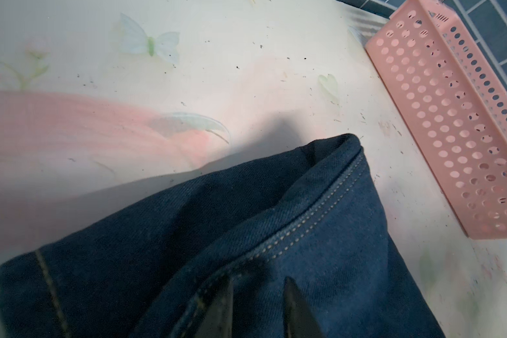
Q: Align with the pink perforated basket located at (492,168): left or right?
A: Right.
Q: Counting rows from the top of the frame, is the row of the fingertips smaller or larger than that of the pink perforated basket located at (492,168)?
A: Larger.
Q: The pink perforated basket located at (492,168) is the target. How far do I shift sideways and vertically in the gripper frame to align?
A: Right: 29.8 cm, down: 4.2 cm.
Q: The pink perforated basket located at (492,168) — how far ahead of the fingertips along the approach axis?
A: ~17.4 cm.
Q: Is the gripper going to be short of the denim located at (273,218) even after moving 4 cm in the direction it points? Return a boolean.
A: False
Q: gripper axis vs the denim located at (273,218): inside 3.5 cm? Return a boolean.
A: True
